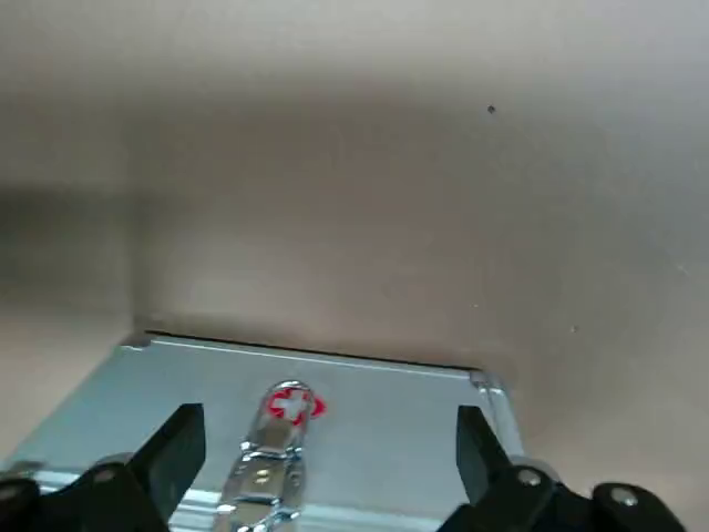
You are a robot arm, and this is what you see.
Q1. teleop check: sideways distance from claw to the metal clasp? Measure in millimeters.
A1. left 31mm

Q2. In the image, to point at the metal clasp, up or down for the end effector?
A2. down

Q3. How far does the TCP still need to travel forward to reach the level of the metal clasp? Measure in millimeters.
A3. 14mm

